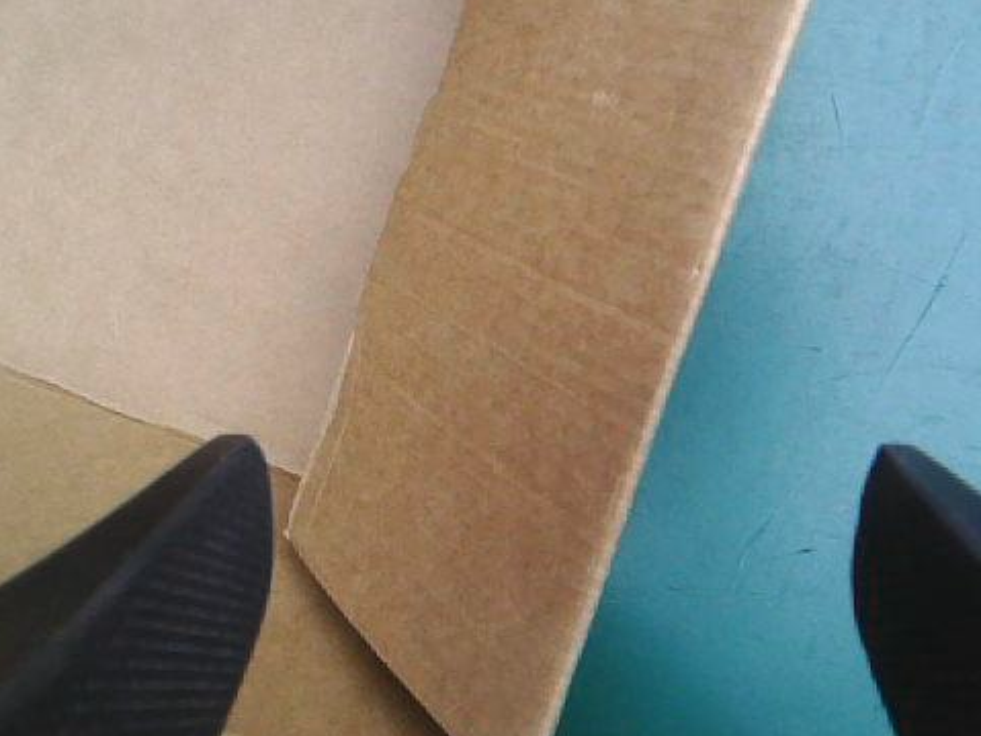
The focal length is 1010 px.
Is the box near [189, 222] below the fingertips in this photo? No
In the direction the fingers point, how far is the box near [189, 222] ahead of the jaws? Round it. 0.18m
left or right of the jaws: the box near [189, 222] Left
